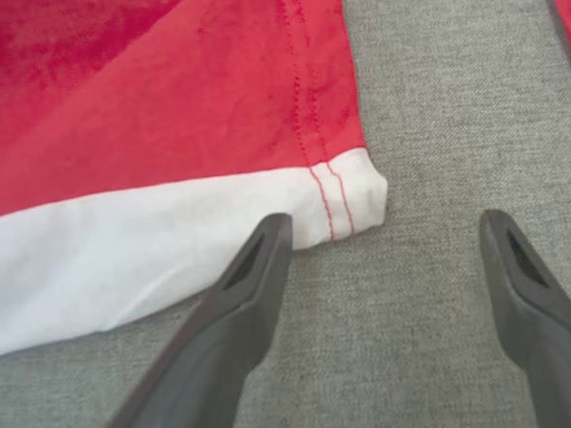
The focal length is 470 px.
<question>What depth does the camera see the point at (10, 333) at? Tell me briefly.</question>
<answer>Approximately 14 centimetres.</answer>
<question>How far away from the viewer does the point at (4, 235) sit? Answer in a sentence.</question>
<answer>It's roughly 13 centimetres from the lens.</answer>
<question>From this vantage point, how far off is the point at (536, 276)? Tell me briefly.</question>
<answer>Looks like 8 centimetres.</answer>
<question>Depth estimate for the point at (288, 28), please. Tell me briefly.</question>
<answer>Looks like 13 centimetres.</answer>
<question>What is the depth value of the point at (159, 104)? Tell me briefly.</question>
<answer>Around 13 centimetres.</answer>
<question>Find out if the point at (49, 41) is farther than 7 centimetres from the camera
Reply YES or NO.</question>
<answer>YES.</answer>
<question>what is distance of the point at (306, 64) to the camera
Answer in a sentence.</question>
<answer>It's 13 centimetres away.</answer>
